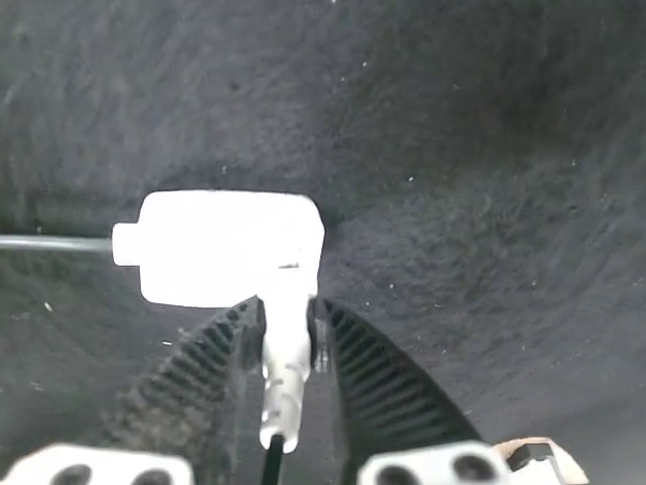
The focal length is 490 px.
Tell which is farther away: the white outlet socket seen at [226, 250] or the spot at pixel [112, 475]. The white outlet socket seen at [226, 250]
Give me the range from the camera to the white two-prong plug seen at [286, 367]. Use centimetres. 12 cm
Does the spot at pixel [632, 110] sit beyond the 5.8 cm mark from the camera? Yes
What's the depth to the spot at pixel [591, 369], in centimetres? 21 cm
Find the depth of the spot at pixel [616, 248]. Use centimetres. 16 cm
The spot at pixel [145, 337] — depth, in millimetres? 177 mm
